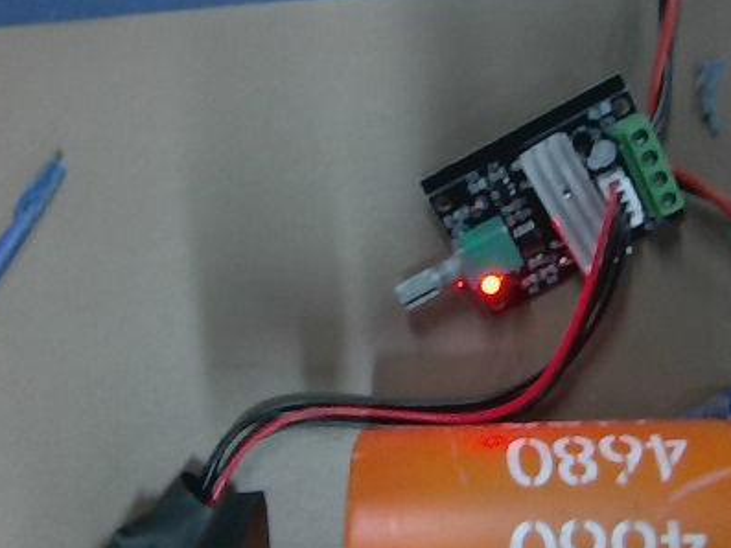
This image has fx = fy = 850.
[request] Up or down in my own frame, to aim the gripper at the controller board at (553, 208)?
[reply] up
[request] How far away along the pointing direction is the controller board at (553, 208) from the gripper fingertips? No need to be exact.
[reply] 3 cm
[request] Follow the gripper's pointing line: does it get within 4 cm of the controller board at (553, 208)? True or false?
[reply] false
